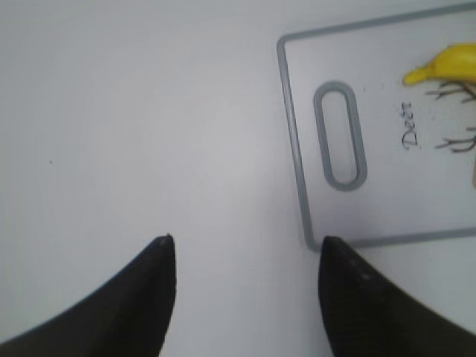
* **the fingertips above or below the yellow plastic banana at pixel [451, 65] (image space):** Below.
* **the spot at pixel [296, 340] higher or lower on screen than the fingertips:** Lower.
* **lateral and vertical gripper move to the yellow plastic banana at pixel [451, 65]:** Right: 0.182 metres; up: 0.044 metres.
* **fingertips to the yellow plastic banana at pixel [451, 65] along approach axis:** 0.235 metres.
